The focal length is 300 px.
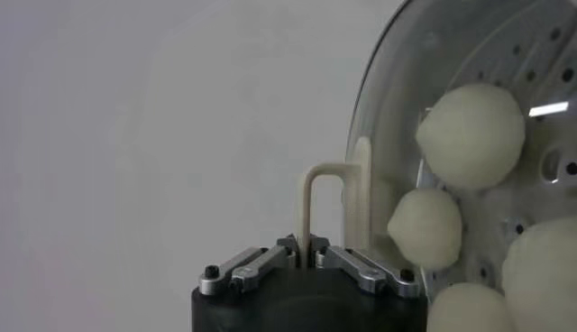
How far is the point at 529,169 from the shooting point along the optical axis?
0.191 m

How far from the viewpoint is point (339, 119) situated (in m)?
0.510

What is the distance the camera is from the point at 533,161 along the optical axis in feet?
0.618

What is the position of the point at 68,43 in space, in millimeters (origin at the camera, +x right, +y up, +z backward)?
(-377, 209, -499)

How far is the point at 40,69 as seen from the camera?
50.3 centimetres

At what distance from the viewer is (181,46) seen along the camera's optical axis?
49.7 cm

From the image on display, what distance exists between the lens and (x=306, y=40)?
0.506m

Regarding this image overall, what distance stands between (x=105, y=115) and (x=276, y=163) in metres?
0.304

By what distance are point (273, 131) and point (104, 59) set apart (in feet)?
1.017

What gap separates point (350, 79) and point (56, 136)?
0.517 m

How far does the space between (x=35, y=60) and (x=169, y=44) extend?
0.234m

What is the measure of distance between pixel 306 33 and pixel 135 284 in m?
0.516

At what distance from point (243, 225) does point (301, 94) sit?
0.244 metres

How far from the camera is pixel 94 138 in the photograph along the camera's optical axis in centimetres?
50.5

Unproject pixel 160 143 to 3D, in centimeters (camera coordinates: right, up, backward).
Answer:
(-22.1, 4.0, -50.3)

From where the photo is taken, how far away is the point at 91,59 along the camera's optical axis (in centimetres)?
49.7

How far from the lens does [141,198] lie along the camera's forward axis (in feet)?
1.655

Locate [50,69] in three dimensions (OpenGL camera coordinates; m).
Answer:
(-0.411, 0.166, -0.502)
